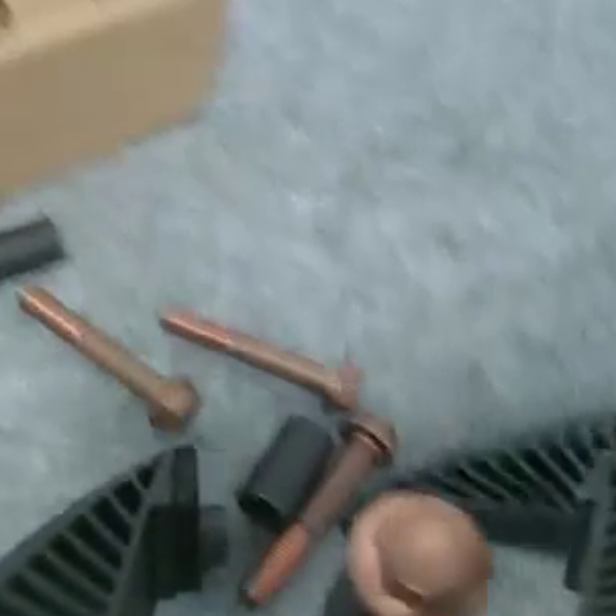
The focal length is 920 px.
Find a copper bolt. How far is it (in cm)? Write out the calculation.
Location: (417, 566)
Endpoints: (345, 558), (491, 574)
Size in the image = sqrt((491 - 345)**2 + (574 - 558)**2) = 147 px
Actual size ~ 2.1 cm
Depth = focal length * actual size / size in the image = 920 * 2.1 / 147 = 13.1 cm
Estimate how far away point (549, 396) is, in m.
0.346
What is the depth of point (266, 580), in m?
0.278
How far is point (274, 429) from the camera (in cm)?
31.7
